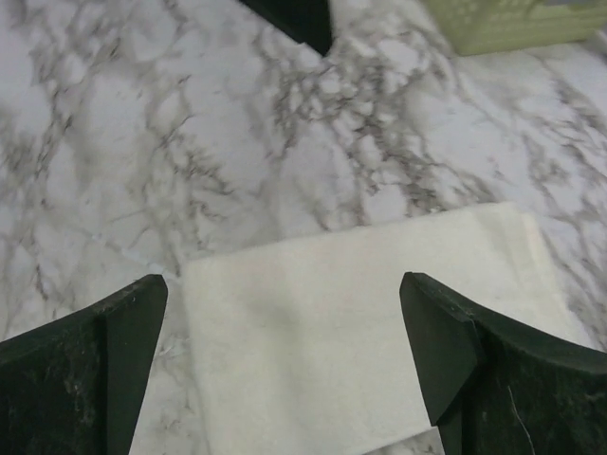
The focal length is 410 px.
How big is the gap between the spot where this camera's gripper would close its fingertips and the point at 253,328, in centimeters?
17.5

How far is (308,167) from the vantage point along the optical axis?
0.384 metres

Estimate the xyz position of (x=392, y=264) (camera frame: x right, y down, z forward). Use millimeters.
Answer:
(73, 31, 337)

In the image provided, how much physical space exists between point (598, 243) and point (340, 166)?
9.84 inches

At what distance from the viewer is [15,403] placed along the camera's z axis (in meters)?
0.069

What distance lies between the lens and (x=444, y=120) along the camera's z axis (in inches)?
16.78

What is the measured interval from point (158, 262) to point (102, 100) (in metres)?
0.182

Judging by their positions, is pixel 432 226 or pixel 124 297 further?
pixel 432 226

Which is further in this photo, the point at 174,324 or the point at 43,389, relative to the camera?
the point at 174,324

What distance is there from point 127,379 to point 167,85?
0.362 meters

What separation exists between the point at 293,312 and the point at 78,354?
23.9 cm

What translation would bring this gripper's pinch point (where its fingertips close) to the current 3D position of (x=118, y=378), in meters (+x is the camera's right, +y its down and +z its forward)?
(-0.042, 0.020, -0.042)

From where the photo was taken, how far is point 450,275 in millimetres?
339

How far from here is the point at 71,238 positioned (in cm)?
33.0

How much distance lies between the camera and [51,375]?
0.259ft

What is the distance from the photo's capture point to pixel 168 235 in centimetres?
34.0

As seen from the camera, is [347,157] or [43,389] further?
[347,157]

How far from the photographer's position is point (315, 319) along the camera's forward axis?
0.319 m

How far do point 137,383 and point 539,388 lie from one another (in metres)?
0.105

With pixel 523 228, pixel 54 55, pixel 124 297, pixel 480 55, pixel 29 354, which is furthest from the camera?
pixel 480 55

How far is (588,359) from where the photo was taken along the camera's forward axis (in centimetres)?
7.0

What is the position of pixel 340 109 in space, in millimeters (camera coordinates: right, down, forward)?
(37, -120, 419)

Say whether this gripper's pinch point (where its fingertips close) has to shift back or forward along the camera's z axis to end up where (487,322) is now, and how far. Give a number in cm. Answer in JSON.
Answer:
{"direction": "back", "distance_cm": 5.5}

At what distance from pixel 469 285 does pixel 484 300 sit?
0.016 meters

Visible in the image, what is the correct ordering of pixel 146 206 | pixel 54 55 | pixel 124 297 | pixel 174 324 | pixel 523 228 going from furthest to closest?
pixel 54 55
pixel 523 228
pixel 146 206
pixel 174 324
pixel 124 297

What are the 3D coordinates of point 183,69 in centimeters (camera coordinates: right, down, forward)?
(-12.4, -16.3, 42.4)

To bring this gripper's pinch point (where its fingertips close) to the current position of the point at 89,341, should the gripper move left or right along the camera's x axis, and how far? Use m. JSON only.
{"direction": "left", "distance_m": 0.042}
